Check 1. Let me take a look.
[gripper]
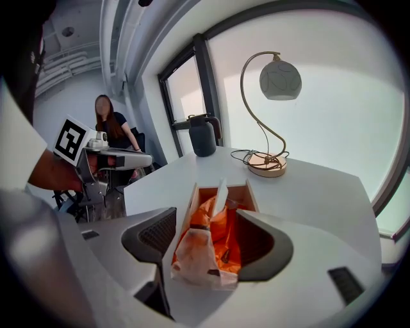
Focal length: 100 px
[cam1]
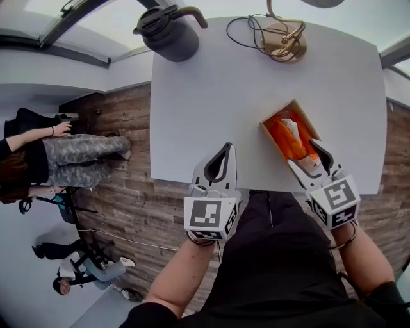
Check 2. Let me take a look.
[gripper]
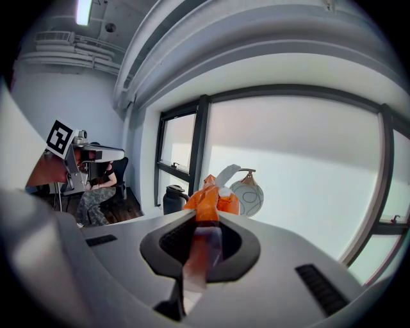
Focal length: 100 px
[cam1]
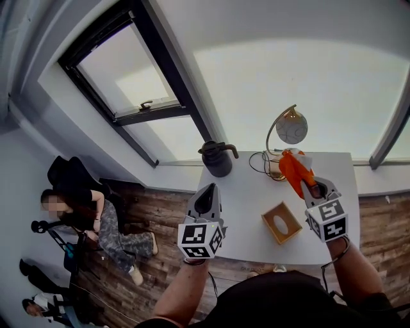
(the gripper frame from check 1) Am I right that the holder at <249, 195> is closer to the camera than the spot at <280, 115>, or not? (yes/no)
Yes
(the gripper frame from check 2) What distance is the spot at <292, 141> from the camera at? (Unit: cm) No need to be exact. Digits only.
51
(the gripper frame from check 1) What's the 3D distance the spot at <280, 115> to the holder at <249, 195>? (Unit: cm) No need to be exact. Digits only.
71
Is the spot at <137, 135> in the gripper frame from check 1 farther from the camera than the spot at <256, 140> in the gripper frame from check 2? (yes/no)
Yes
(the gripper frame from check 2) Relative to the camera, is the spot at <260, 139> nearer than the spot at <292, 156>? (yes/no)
No
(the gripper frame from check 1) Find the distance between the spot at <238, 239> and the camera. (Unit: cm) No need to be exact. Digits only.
9
